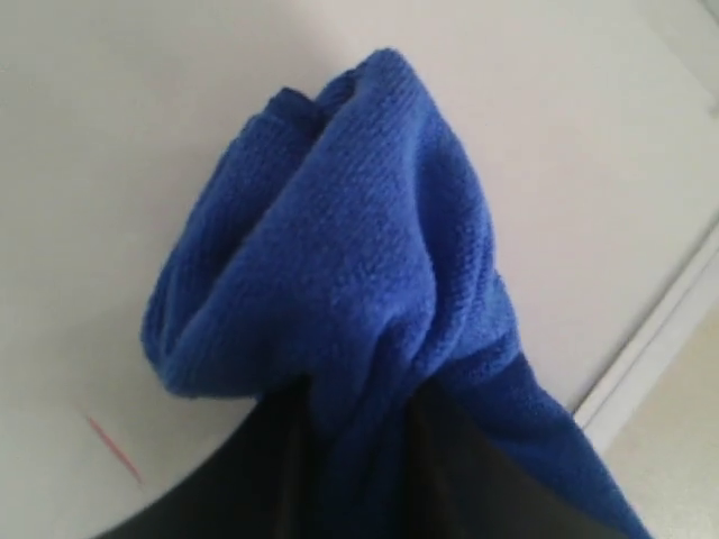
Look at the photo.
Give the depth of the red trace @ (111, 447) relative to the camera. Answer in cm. 12.4
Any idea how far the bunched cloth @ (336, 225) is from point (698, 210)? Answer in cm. 11.4
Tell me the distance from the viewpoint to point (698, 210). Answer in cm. 15.1
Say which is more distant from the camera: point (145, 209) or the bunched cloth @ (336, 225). point (145, 209)
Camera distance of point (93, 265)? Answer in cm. 11.8
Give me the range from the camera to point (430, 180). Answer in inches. 4.0
